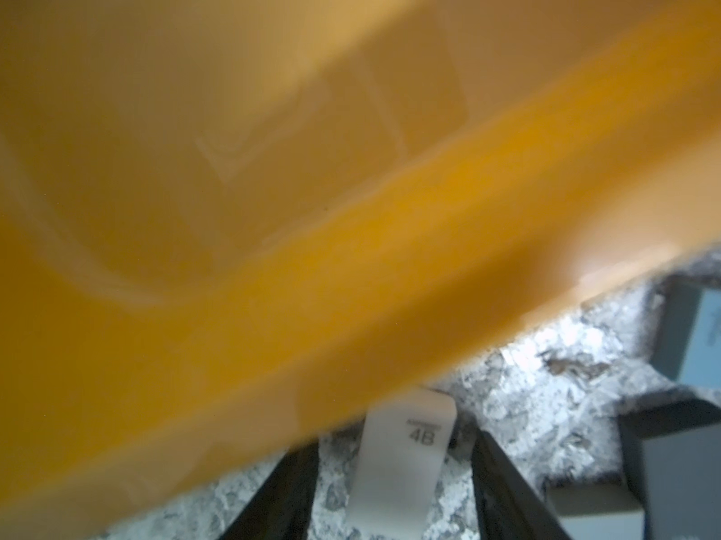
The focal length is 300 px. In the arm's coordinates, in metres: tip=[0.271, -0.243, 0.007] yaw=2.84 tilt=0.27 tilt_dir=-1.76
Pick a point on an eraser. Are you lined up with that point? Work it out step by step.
Eraser: pixel (391, 477)
Going straight down, the gripper lands at: (389, 446)
Error right in the image ~ 0.001 m
Error up in the image ~ -0.004 m
Image right, in the arm's axes = (cos(yaw), sin(yaw)) = (cos(2.84), sin(2.84)) = (-0.955, 0.297)
Image up, in the arm's axes = (-sin(yaw), cos(yaw)) = (-0.297, -0.955)
Move = error right * image right + error up * image up = 0.001 * (-0.955, 0.297) + (-0.004) * (-0.297, -0.955) = (0.000, 0.004) m
Target = tip + move = (0.271, -0.243) + (0.000, 0.004) = (0.271, -0.239) m
Distance to move = sqrt(0.000**2 + 0.004**2) = 0.004 m
Lined up (within 0.02 m)? 0.004 < 0.02, so yes
